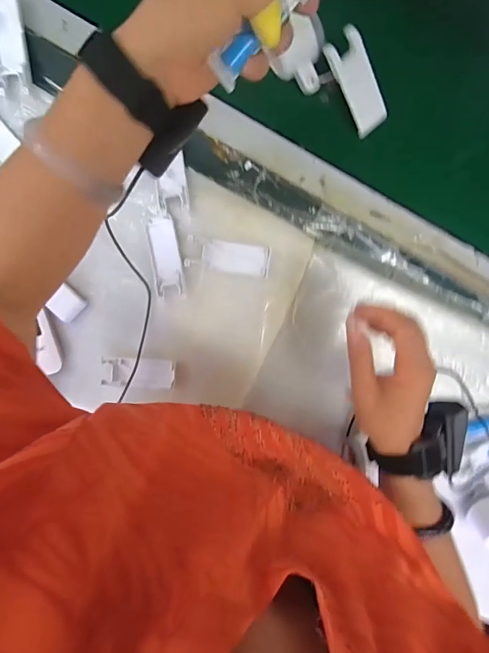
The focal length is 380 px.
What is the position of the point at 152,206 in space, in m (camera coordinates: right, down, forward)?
(-0.116, -0.150, 0.471)

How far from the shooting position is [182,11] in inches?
8.93

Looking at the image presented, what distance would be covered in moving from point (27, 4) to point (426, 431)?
0.64 m

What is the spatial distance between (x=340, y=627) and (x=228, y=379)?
1.061 ft

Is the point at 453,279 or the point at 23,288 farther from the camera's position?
the point at 453,279

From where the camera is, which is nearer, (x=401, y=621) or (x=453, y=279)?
(x=401, y=621)

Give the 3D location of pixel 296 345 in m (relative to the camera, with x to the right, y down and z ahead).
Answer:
(0.070, 0.026, 0.508)

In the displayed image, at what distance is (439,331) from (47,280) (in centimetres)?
46.7

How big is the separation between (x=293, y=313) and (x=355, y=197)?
0.17m

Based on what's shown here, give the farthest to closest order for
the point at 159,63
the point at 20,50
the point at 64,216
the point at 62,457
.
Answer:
the point at 20,50, the point at 64,216, the point at 159,63, the point at 62,457

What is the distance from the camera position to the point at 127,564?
0.581ft

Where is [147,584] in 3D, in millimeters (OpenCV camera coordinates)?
(-46, 122, 177)

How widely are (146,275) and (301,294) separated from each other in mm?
203

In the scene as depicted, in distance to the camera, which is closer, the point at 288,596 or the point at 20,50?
the point at 288,596

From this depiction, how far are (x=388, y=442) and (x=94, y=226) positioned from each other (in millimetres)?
300

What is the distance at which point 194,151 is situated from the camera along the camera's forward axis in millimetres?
471

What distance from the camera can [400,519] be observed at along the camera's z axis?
0.28m

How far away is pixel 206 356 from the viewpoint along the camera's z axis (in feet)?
1.63

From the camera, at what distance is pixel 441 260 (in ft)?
1.62

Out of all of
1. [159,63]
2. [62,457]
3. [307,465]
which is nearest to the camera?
[62,457]

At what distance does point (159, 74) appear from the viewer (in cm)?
23.9

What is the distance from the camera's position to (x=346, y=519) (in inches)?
10.70

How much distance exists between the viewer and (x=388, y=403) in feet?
1.03
